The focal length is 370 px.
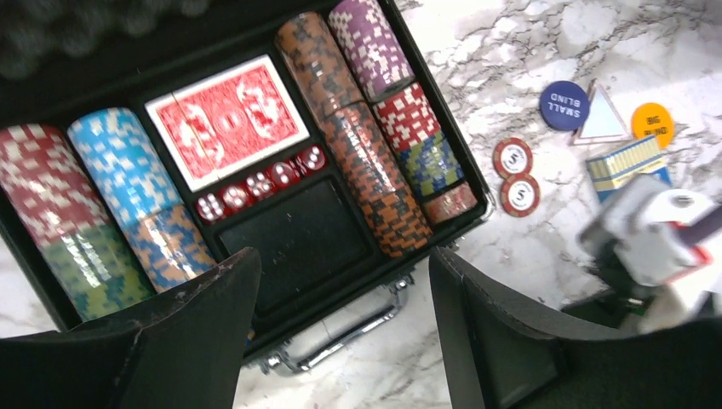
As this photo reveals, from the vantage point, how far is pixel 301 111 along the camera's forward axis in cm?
26.8

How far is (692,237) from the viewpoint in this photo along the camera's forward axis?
0.143 m

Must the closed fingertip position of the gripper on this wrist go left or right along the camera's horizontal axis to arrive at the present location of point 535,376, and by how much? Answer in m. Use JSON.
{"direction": "right", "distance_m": 0.036}

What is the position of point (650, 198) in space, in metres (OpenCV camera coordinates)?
(0.123, -0.005, 0.157)

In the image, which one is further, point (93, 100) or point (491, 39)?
point (491, 39)

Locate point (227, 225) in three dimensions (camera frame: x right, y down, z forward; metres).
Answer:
(-0.096, 0.012, 0.258)

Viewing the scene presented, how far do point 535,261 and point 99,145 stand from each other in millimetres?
345

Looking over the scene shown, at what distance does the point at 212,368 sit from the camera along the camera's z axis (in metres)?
0.098

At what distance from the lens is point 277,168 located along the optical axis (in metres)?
0.260

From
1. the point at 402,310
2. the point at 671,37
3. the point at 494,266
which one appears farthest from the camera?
the point at 671,37

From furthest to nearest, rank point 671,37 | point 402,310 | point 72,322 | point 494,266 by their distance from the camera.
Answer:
point 671,37 > point 494,266 > point 402,310 > point 72,322

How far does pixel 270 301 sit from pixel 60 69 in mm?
197

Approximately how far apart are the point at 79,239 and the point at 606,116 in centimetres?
43.5

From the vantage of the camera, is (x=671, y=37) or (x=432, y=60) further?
(x=671, y=37)

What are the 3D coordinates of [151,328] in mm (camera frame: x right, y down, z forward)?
(-41, 23, 71)

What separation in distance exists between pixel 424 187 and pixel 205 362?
203 mm

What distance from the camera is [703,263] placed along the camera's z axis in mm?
137

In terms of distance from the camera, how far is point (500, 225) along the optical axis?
0.328 m

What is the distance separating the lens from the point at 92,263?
216 mm

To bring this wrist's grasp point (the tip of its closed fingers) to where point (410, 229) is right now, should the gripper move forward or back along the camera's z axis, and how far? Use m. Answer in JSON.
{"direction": "forward", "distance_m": 0.110}

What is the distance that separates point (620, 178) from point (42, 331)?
1.552 ft

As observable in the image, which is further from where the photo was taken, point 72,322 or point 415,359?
point 415,359

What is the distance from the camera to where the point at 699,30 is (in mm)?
389

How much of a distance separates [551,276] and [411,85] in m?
0.216

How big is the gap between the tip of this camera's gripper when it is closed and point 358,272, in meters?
0.122

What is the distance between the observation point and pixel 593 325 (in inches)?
2.84

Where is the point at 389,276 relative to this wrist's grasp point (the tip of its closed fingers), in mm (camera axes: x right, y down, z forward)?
(25, 30, 115)
